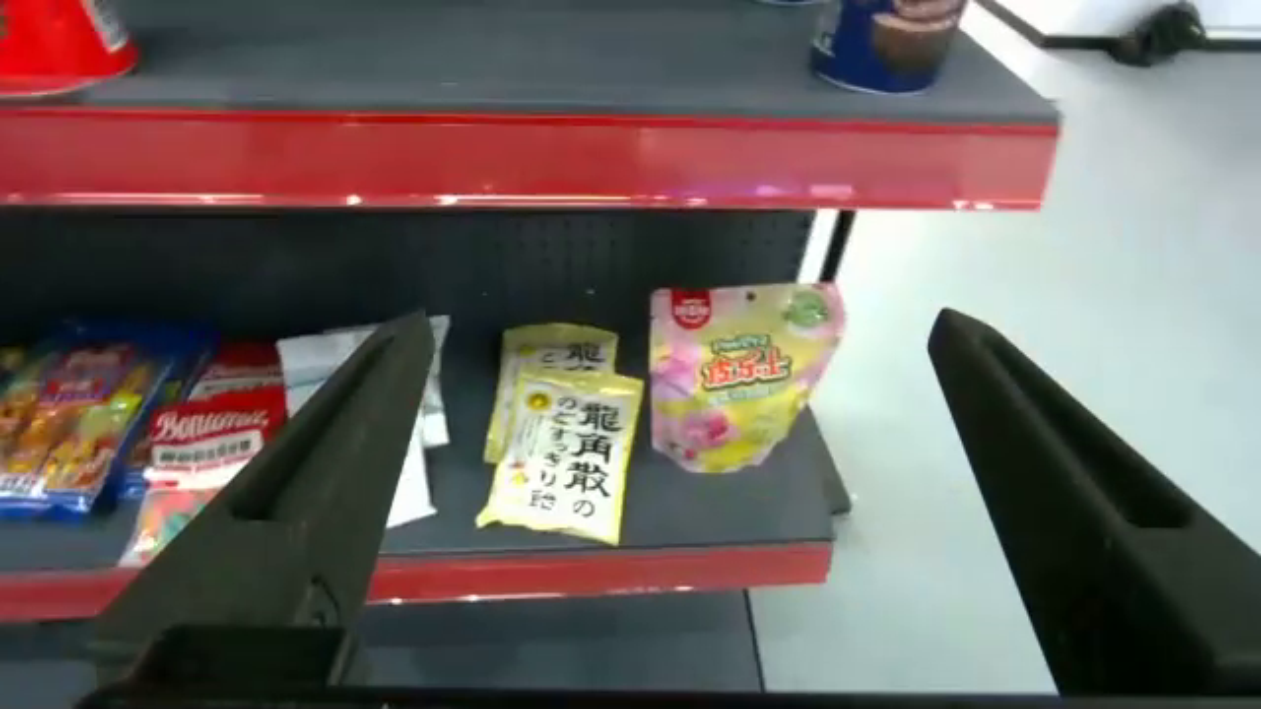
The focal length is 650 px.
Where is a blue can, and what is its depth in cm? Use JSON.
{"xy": [881, 38], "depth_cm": 29.9}
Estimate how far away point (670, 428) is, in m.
0.64
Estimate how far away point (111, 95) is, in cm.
27.2
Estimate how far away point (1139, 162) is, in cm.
215.4
